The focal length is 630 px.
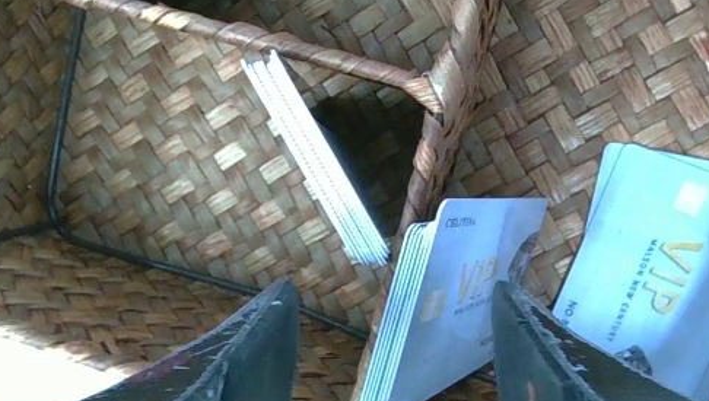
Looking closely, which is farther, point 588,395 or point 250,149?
point 250,149

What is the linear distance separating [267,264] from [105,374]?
77 millimetres

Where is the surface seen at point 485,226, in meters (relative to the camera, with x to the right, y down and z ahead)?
(0.036, 0.007, 0.168)

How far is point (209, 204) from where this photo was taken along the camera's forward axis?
0.804ft

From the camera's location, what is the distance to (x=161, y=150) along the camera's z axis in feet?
0.811

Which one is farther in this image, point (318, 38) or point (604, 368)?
point (318, 38)

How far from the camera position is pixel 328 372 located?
202mm

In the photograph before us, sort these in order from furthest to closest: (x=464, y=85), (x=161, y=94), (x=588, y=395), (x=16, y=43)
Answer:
(x=161, y=94) → (x=16, y=43) → (x=464, y=85) → (x=588, y=395)

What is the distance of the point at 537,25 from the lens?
0.681ft

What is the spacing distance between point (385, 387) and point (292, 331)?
1.04 inches

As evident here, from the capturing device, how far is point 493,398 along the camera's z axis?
0.646 ft

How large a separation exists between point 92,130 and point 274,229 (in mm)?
82

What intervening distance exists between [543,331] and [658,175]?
0.122 metres

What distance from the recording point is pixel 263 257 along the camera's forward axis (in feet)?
0.794

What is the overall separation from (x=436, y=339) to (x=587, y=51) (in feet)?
0.362

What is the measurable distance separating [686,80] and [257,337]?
0.543 ft

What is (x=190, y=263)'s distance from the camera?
25.0cm

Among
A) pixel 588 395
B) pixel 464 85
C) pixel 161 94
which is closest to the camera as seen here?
pixel 588 395

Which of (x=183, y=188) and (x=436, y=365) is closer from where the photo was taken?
(x=436, y=365)

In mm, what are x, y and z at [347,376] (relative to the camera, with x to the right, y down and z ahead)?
(-2, 57, 203)

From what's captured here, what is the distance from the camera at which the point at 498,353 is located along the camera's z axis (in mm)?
142

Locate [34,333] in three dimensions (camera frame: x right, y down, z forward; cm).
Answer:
(-9.0, 3.8, 18.7)

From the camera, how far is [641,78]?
0.201 m
